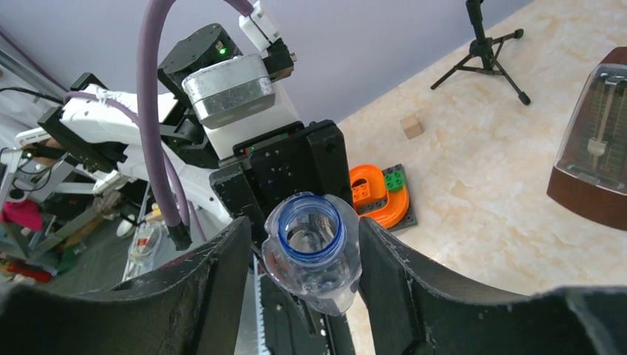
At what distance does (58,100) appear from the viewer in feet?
2.123

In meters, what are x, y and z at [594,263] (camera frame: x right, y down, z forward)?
(0.324, 0.097, 0.364)

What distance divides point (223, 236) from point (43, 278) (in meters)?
4.056

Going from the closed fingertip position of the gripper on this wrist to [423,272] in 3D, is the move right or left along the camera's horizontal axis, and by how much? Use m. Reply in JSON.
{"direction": "right", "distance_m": 0.033}

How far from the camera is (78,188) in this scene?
2576 millimetres

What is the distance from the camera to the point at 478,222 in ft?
1.516

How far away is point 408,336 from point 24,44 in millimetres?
818

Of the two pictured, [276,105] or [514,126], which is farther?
[514,126]

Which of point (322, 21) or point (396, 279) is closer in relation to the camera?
point (396, 279)

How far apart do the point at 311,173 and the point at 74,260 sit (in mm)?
3789

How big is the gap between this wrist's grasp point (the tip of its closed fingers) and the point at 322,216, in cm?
0.9

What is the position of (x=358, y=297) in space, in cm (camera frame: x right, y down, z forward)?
(6.9, 18.4, 49.7)

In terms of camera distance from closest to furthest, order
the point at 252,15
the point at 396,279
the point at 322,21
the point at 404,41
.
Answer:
1. the point at 396,279
2. the point at 252,15
3. the point at 322,21
4. the point at 404,41

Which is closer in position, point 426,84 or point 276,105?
point 276,105

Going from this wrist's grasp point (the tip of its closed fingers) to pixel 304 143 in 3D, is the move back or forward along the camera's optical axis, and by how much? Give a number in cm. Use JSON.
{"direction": "forward", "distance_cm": 5.6}

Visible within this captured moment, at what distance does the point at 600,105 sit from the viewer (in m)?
0.298

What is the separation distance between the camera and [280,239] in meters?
0.150

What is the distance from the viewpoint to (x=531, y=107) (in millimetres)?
518

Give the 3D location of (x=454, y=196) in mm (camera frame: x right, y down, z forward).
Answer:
(223, 26, 505)

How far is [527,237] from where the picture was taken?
417mm

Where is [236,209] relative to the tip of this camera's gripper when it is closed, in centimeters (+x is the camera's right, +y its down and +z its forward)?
(-4.4, -0.2, 5.3)

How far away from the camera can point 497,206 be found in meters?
0.459

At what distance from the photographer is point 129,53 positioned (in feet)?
2.076

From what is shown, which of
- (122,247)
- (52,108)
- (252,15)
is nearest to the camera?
(252,15)

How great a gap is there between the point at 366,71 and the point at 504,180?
1.356 ft

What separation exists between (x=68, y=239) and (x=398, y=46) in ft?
12.367

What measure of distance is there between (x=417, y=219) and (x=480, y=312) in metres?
0.498
